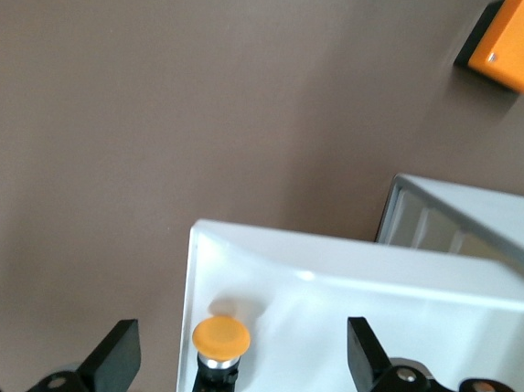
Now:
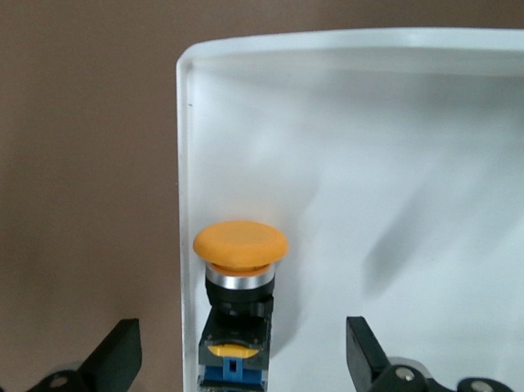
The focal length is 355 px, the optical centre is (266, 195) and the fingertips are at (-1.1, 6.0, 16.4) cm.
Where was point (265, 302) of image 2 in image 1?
[233, 375]
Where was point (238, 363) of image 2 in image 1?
out of view
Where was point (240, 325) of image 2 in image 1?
[216, 386]
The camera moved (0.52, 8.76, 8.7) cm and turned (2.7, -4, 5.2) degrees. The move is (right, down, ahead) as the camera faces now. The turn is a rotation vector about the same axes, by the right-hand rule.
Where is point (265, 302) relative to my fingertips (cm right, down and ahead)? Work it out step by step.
Match in image 1: (233, 375)
Lens distortion: small
Without the rotation = (233, 375) rotated by (-2.7, 4, -5.2) degrees = (275, 397)
Disparity in y = 397 − 302 = 95 px
Pixels from centre = 397 − 195 = 202 px
Depth = (focal length × move down − pixels from centre × move ahead) / disparity = (355 × 8.76 − 202 × 8.7) / 95 = (3109.8 − 1757.4) / 95 = 1352.4 / 95 = 14.2 cm
Right of the camera = (x − centre x) × depth / focal length = (265 − 266) × 14.2 / 355 = 0.0 cm
Down from the camera = (y − centre y) × depth / focal length = (302 − 195) × 14.2 / 355 = 4.3 cm
Offset = (right, down, depth) − fingertips = (0.0, 4.3, 14.2) − (-1.1, 6.0, 16.4) = (1.1, -1.7, -2.2) cm
Is that point where the fingertips would close? no
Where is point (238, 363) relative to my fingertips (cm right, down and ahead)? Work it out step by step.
Match in image 1: out of view, so can't triangulate
Depth by eye ≈ 14.4 cm
Right of the camera = (x − centre x) × depth / focal length = (238 − 266) × 14.4 / 355 = -1.1 cm
Down from the camera = (y − centre y) × depth / focal length = (363 − 195) × 14.4 / 355 = 6.8 cm
Offset = (right, down, depth) − fingertips = (-1.1, 6.8, 14.4) − (-1.1, 6.0, 16.4) = (0.0, 0.8, -2.0) cm
Is that point where the fingertips would close? yes
